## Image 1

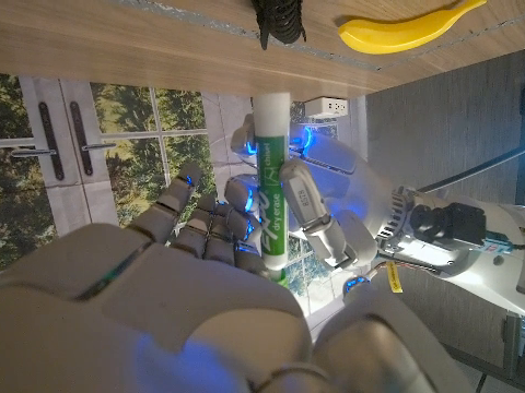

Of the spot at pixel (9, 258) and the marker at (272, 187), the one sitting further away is the spot at pixel (9, 258).
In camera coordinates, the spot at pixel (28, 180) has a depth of 15.4 inches.
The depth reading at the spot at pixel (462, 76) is 50.1 inches.
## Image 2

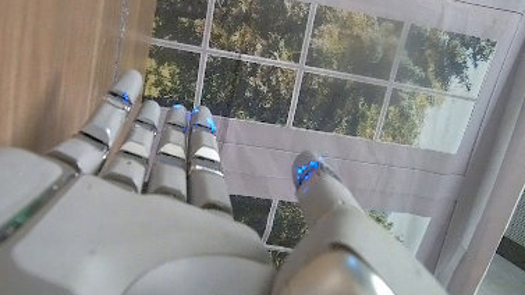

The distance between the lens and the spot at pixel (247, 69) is 24.0 inches.
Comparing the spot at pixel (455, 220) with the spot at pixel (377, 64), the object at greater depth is the spot at pixel (455, 220).
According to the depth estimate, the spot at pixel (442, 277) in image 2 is 34.4 inches from the camera.
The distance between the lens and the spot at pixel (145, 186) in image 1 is 20.2 inches.
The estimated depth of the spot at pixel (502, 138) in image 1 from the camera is 51.0 inches.
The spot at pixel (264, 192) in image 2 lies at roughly 27.3 inches from the camera.
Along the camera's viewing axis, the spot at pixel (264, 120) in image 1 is 4.8 inches out.
